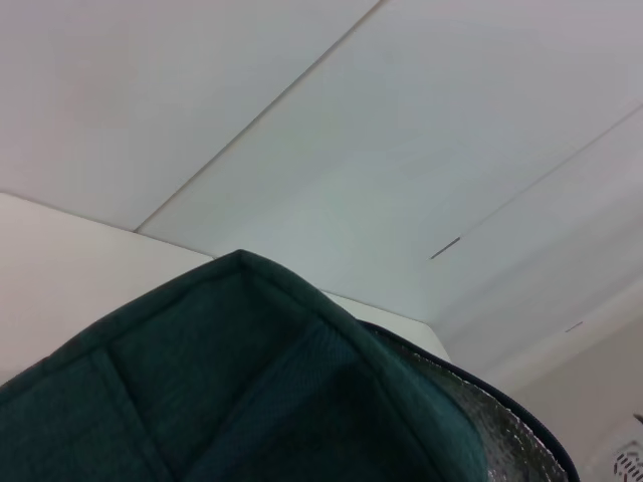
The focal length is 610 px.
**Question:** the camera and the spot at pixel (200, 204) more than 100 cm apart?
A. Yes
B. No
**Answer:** B.

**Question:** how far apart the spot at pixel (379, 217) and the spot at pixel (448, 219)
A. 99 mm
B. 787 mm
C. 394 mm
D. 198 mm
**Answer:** A.

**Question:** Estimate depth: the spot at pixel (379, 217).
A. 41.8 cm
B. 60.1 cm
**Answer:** B.

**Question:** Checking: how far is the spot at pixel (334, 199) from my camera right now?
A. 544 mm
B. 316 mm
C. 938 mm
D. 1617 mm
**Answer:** A.

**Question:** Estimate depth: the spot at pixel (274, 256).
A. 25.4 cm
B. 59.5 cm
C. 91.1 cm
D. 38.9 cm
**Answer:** B.

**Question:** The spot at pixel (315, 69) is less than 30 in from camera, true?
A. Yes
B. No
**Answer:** A.

